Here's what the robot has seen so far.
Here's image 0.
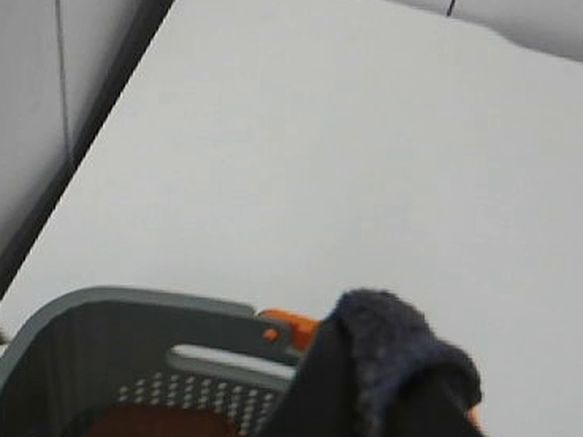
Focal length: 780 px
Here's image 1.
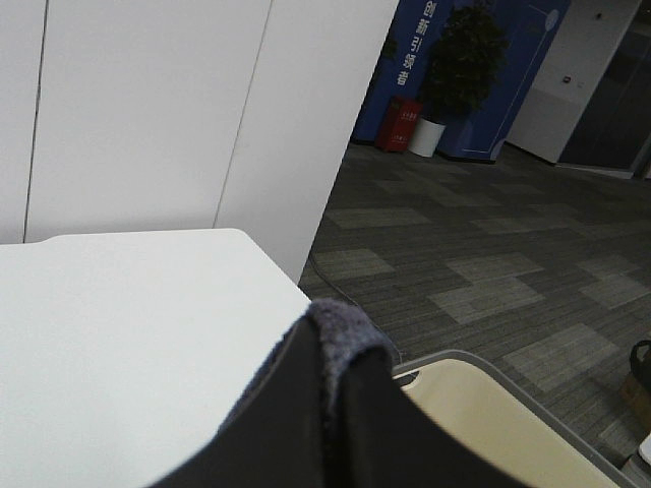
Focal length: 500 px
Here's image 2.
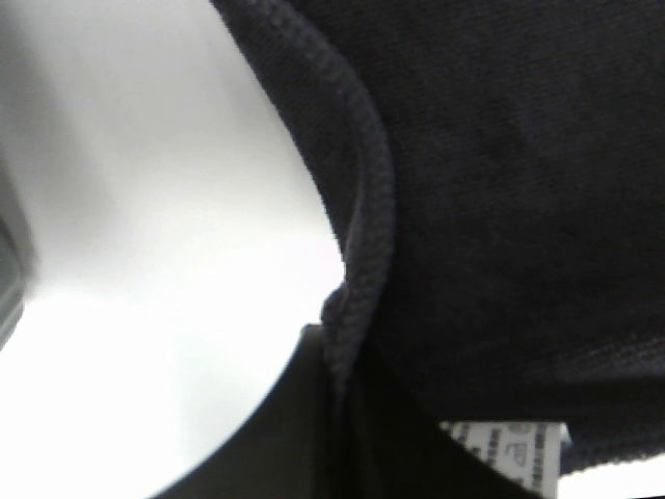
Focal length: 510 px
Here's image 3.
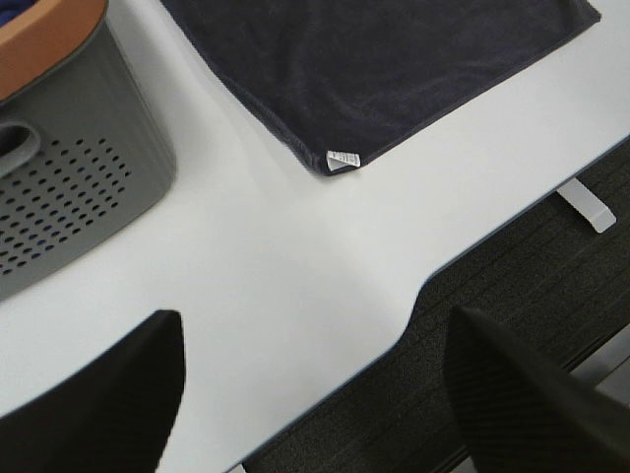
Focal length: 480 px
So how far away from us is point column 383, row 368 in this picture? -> Looking through the camera, point column 383, row 368 is about 1038 mm away.
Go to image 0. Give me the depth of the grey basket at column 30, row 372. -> The photo places the grey basket at column 30, row 372 at a depth of 453 mm.
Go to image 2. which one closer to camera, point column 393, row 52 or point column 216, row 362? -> Comparing point column 393, row 52 and point column 216, row 362, the smaller distance from the camera belongs to point column 393, row 52.
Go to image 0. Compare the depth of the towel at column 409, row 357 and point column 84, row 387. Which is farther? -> In terms of distance to the camera, between the towel at column 409, row 357 and point column 84, row 387 the larger belongs to point column 84, row 387.
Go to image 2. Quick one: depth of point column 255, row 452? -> Point column 255, row 452 sits 69 mm from the camera.
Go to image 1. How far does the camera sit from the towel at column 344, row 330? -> From the lens, the towel at column 344, row 330 is about 107 mm away.
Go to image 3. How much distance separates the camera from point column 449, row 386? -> Along the camera's viewing axis, point column 449, row 386 is 118 mm out.
